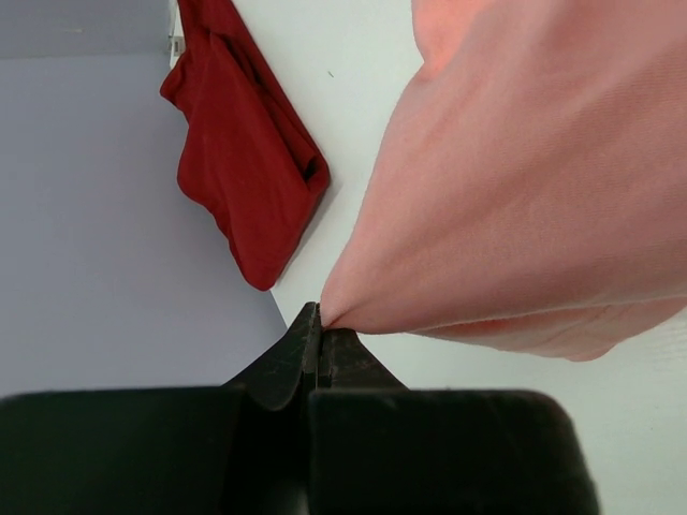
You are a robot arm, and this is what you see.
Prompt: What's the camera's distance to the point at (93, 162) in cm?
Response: about 50.3 centimetres

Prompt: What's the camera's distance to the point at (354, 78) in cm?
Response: about 27.6 centimetres

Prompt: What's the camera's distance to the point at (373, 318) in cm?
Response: about 12.2 centimetres

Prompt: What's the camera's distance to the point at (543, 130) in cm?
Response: about 12.1 centimetres

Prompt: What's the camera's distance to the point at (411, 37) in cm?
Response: about 22.7 centimetres

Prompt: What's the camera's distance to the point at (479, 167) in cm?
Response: about 12.3 centimetres

